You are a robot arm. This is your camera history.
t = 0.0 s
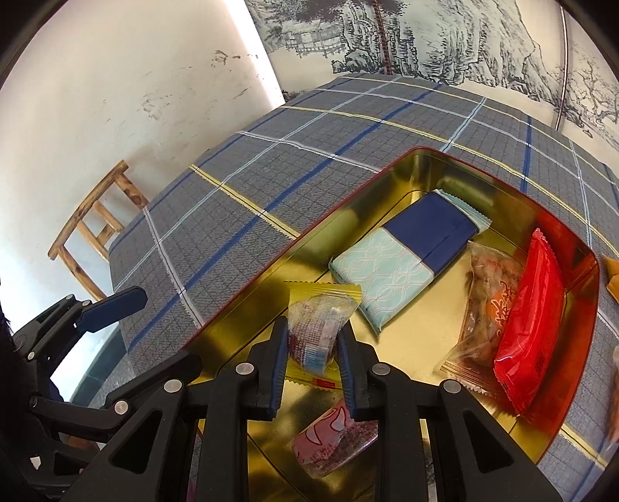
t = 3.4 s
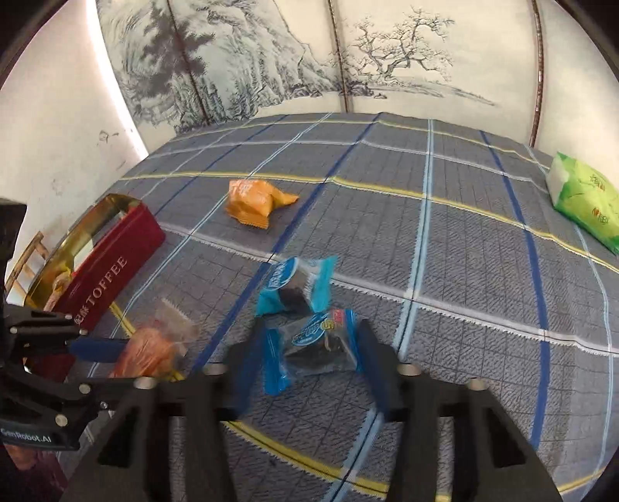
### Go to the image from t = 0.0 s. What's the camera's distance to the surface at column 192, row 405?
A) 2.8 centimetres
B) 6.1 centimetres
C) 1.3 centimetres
B

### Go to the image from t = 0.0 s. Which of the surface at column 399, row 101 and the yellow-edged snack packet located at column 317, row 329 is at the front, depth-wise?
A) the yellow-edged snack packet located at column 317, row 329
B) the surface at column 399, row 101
A

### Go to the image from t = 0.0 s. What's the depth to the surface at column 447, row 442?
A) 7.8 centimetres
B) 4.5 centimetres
B

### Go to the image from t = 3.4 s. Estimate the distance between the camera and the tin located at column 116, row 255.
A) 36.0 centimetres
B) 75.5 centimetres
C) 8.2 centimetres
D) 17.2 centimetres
D

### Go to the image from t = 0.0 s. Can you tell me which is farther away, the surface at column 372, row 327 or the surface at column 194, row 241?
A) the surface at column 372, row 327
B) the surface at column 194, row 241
B

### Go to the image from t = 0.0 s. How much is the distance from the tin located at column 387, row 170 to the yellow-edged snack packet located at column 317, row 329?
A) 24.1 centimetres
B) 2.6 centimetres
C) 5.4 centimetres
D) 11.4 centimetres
D

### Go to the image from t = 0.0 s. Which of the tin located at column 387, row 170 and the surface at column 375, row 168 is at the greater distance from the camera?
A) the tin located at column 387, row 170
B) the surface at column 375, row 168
B

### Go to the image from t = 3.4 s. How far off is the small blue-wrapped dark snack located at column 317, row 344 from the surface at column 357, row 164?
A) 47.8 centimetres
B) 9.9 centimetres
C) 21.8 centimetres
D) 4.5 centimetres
C

